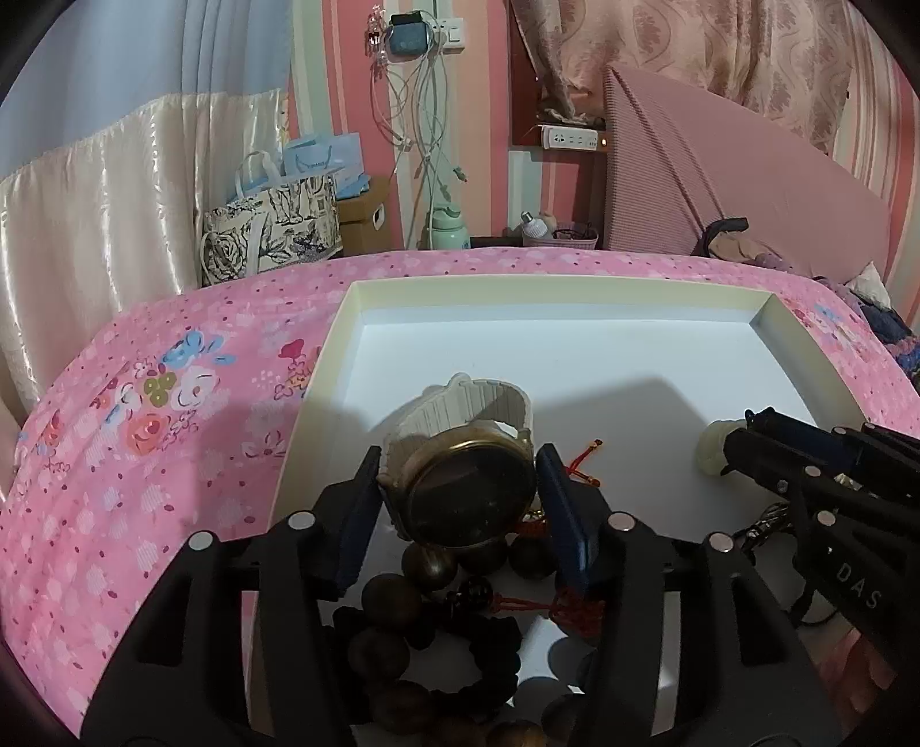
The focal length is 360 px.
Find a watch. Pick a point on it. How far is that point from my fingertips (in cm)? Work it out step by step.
Where the fingertips would meet: pixel (459, 459), depth ≈ 13.1 cm
Watch: pixel (472, 495), depth ≈ 9.7 cm
Ahead = object depth - fingertip depth = 9.7 - 13.1 = -3.4 cm
Right of the fingertips ≈ 0.4 cm
Down from the fingertips ≈ 0.2 cm
Total distance = sqrt(ahead^2 + right^2 + down^2) = sqrt((-3.4)^2 + 0.4^2 + 0.2^2) = 3.4 cm
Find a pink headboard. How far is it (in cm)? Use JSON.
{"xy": [719, 173], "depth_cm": 67.8}
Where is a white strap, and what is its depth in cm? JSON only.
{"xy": [460, 405], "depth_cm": 15.0}
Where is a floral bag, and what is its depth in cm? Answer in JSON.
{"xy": [271, 230], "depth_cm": 47.0}
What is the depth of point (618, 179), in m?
0.704
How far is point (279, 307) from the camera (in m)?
0.249
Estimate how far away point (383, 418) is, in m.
0.176
